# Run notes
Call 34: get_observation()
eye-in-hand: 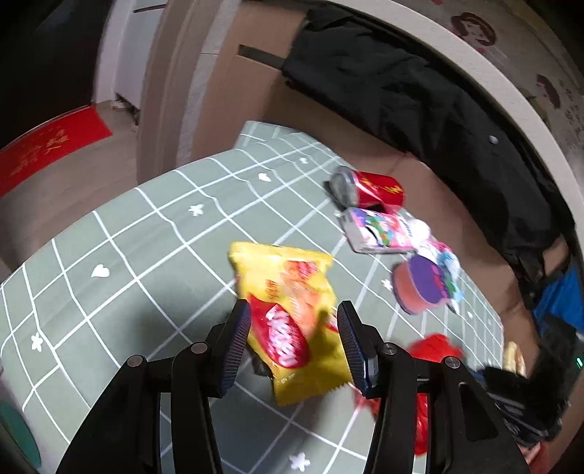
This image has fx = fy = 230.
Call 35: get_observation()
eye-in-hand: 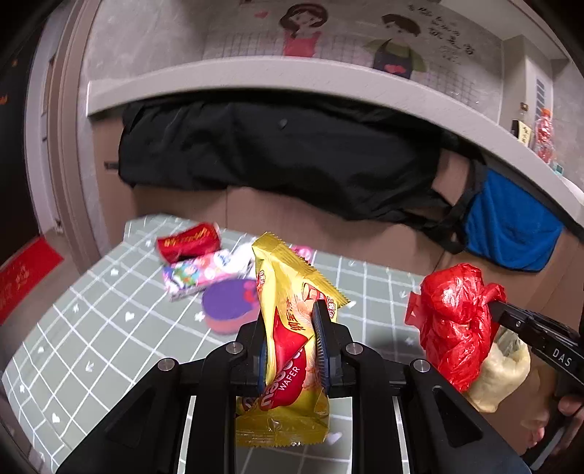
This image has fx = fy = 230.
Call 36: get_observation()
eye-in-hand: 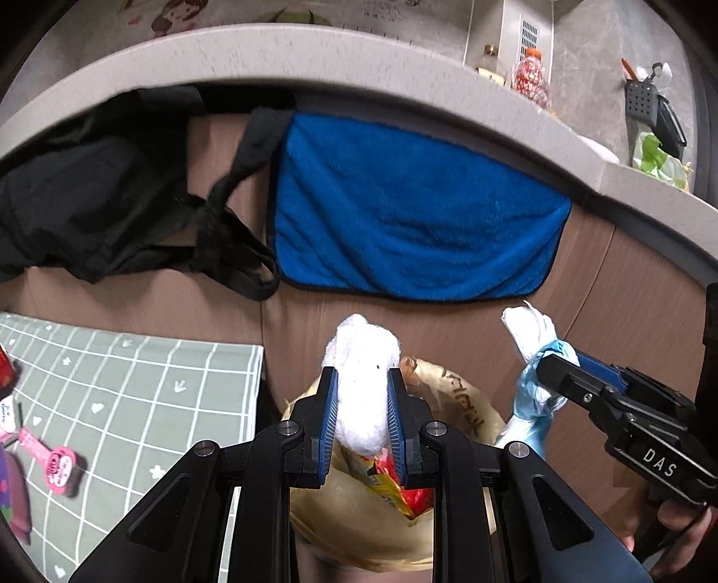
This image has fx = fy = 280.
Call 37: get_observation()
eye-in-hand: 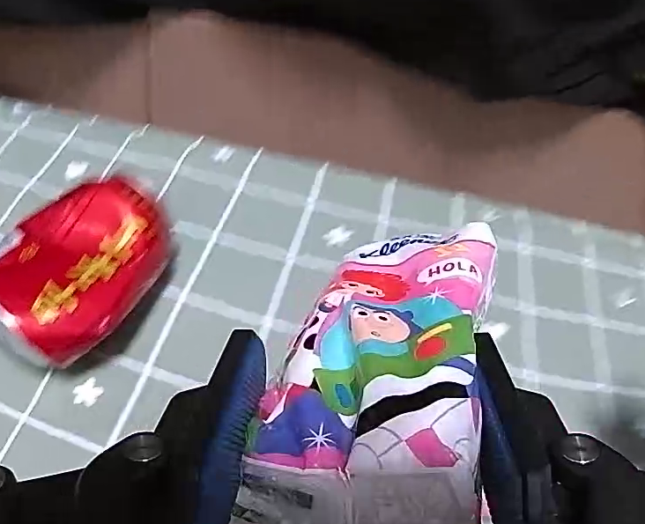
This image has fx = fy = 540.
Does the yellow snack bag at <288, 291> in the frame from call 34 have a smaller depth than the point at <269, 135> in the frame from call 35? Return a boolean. true
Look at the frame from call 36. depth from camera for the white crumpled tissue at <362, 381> 11.6 cm
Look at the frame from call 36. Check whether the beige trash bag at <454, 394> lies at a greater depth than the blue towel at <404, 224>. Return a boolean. true
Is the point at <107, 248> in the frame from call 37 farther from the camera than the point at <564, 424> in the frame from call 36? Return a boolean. false
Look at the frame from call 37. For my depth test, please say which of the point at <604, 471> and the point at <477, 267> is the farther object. the point at <477, 267>
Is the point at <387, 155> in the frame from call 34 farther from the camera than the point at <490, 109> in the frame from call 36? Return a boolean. true
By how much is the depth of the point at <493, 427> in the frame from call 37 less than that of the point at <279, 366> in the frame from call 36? 24.3 cm
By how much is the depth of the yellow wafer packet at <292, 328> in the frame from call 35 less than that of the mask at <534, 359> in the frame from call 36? 5.1 cm
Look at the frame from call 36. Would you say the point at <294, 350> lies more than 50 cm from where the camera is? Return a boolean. false
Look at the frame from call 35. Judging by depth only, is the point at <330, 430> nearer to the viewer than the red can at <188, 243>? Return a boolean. true
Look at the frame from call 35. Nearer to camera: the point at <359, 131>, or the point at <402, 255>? the point at <359, 131>
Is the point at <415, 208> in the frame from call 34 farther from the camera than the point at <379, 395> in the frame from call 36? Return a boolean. true
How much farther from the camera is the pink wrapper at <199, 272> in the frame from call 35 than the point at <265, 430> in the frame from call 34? 19.5 cm
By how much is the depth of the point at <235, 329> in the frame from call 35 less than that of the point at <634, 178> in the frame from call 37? 9.5 cm
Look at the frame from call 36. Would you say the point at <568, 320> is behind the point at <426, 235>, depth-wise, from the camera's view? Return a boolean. true
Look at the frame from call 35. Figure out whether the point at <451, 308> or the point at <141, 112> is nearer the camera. the point at <451, 308>
